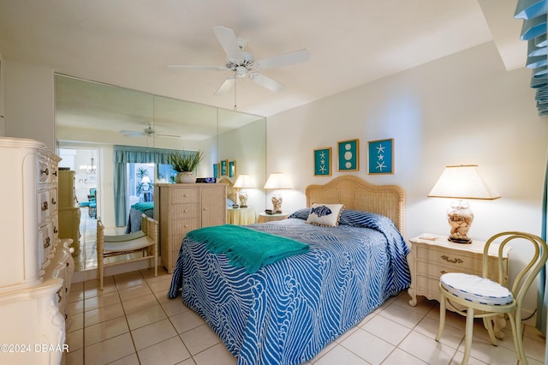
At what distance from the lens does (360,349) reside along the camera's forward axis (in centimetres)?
180

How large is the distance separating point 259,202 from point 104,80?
3.15 meters

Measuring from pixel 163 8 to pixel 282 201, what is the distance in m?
3.26

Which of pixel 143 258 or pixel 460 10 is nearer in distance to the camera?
pixel 460 10

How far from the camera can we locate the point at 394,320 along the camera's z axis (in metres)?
2.18

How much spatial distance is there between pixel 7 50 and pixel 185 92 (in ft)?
5.84

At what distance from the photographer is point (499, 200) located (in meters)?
2.23

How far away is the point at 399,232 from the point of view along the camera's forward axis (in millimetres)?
2824

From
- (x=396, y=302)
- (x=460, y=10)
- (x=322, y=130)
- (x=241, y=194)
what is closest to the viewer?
(x=460, y=10)

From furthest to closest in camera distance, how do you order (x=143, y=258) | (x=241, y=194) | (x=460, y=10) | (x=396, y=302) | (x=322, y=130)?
(x=241, y=194) → (x=322, y=130) → (x=143, y=258) → (x=396, y=302) → (x=460, y=10)

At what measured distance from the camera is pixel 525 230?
82.4 inches

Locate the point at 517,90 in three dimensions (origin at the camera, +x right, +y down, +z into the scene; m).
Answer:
(2.24, -0.85, 2.14)

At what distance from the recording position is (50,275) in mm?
1133

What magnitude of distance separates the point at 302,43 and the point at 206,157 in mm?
2432

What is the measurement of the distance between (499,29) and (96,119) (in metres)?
4.28

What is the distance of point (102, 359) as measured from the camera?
1.71m

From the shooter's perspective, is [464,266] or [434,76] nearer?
[464,266]

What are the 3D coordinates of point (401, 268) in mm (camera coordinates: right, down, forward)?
(1384, 936, 2537)

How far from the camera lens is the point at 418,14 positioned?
1911mm

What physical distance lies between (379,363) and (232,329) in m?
1.08

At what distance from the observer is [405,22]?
2.00 meters

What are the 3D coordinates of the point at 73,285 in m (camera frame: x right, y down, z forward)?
(-2.51, 1.29, 2.92)
